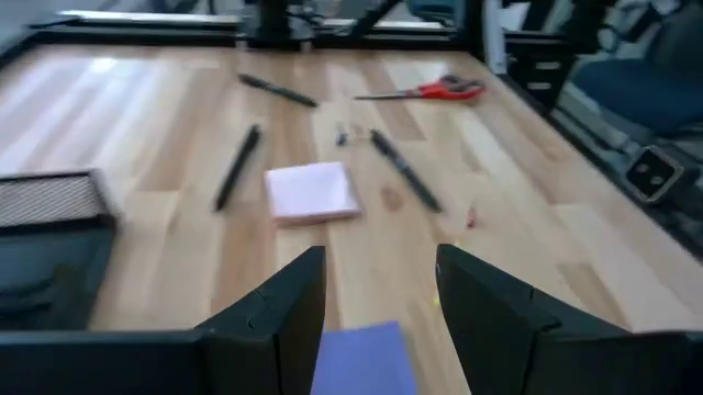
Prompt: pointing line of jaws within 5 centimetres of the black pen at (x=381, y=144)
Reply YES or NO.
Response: YES

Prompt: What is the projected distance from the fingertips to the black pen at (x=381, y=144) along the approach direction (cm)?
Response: Around 30.5 centimetres to go.

